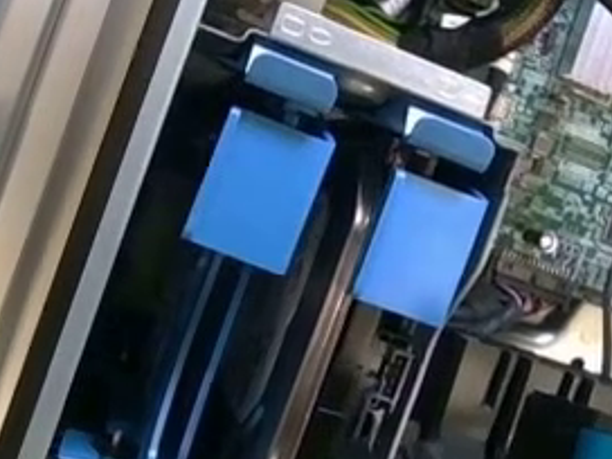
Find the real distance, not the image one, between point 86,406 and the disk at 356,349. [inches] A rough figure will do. roughly 3 in
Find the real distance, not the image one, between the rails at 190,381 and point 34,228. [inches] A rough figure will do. roughly 5 in
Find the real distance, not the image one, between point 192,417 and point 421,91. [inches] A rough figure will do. roughly 4 in
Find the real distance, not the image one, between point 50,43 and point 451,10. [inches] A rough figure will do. roughly 5 in
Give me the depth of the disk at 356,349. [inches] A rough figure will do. roughly 7 in
